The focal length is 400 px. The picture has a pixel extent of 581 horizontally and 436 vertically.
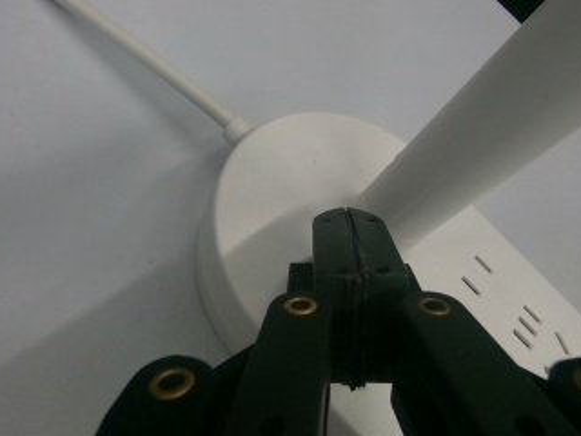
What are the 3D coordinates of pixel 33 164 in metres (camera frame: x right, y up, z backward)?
(-0.081, 0.017, -0.127)

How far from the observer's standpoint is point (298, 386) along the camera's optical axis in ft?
0.173

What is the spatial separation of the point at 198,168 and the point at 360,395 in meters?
0.098

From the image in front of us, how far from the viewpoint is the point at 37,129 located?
5.23 inches

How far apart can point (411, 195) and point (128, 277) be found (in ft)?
0.282

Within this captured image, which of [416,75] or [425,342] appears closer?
[425,342]

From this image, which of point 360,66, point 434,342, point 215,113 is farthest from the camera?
point 360,66

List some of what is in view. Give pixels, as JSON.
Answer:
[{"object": "white cord", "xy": [153, 62]}]

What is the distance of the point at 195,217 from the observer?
13.8cm

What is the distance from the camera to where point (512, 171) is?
3.31 inches

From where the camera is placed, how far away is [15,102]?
0.135m

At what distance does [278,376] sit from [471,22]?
351 mm

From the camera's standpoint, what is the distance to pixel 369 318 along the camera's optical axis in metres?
0.074

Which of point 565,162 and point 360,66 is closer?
point 360,66

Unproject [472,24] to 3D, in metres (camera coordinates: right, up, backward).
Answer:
(0.150, 0.159, -0.315)

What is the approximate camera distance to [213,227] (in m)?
0.107

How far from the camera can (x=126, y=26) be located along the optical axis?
0.171 meters
